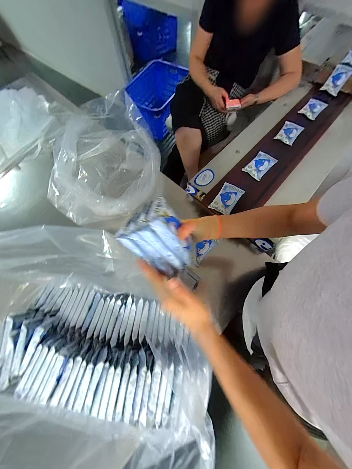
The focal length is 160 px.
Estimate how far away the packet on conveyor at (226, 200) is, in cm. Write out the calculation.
Endpoints: (235, 186), (217, 212)
Physical size ≈ 12.7 cm
Size in the image = √((235 - 217)² + (212 - 186)²) = 32 px
Depth = focal length · physical size / size in the image = 160 · 12.7 / 32 = 63.5 cm
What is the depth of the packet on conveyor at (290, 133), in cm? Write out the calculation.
Endpoints: (295, 123), (282, 142)
Physical size ≈ 11.0 cm
Size in the image = √((295 - 282)² + (142 - 123)²) = 23 px
Depth = focal length · physical size / size in the image = 160 · 11.0 / 23 = 76.5 cm
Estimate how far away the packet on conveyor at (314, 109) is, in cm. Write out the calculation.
Endpoints: (297, 112), (327, 103)
Physical size ≈ 15.9 cm
Size in the image = √((327 - 297)² + (112 - 103)²) = 31 px
Depth = focal length · physical size / size in the image = 160 · 15.9 / 31 = 82.1 cm
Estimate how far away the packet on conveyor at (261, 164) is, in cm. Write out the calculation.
Endpoints: (269, 155), (249, 175)
Physical size ≈ 12.4 cm
Size in the image = √((269 - 249)² + (175 - 155)²) = 28 px
Depth = focal length · physical size / size in the image = 160 · 12.4 / 28 = 70.9 cm
